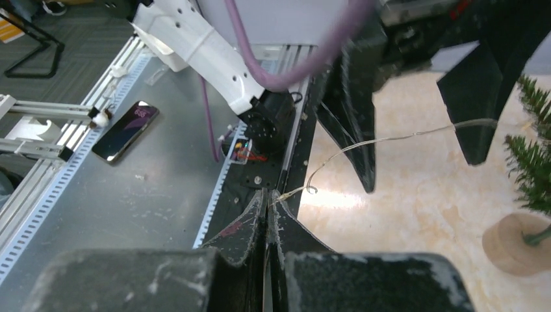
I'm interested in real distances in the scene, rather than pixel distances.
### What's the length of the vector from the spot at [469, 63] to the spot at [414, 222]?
around 0.31 meters

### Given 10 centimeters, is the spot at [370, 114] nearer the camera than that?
no

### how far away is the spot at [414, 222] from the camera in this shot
around 0.45 meters

